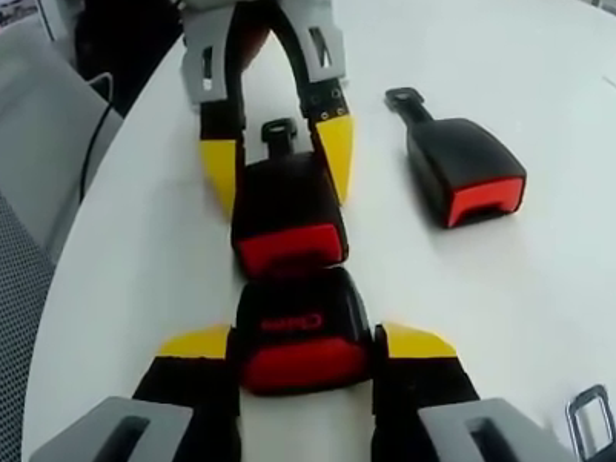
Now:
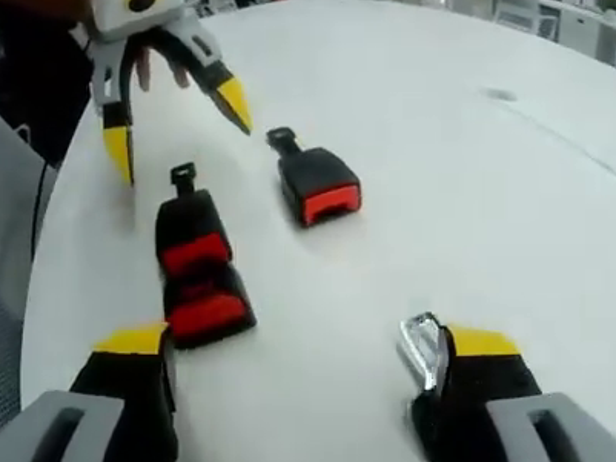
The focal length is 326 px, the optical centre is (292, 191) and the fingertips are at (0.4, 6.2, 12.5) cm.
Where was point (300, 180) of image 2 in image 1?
[446, 162]
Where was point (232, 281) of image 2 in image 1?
[347, 297]
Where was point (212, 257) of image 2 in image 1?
[321, 255]
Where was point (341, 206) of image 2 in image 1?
[497, 204]
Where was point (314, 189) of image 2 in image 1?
[468, 179]
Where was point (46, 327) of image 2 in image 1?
[71, 317]
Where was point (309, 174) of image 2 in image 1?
[457, 155]
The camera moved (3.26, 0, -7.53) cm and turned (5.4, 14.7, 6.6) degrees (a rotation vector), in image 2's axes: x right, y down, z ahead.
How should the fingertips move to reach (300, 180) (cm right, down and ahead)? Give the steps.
Match in image 1: (446, 162)
Lens distortion: too large to triangulate
Estimated depth ≈ 25.6 cm
Right of the camera = (x - centre x) × depth / focal length = (300 - 292) × 25.6 / 326 = 0.6 cm
Down from the camera = (y - centre y) × depth / focal length = (180 - 191) × 25.6 / 326 = -0.9 cm
From the fingertips = (right, down, depth) - fingertips = (0.6, -0.9, 25.6) - (0.4, 6.2, 12.5) = (0.2, -7.1, 13.1) cm
Between the fingers? no
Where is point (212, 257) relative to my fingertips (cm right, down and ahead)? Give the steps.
Match in image 1: (321, 255)
Lens distortion: small
With the camera's turn undone = (321, 255) rotated by (-5.4, -14.7, -6.6) degrees = (246, 289)
Shift in x = 246 - 212 = 34 px
Pixels from centre = 246 - 292 = -46 px
Depth = (focal length × move right - pixels from centre × move ahead) / shift = (326 × 3.26 - (-46) × (-7.53)) / 34 = (1062.76 - 346.38) / 34 = 716.38 / 34 = 21.1 cm
Right of the camera ≈ -5.3 cm
Down from the camera ≈ 4.4 cm
From the fingertips = (right, down, depth) - fingertips = (-5.3, 4.4, 21.1) - (0.4, 6.2, 12.5) = (-5.7, -1.8, 8.6) cm
Between the fingers? no
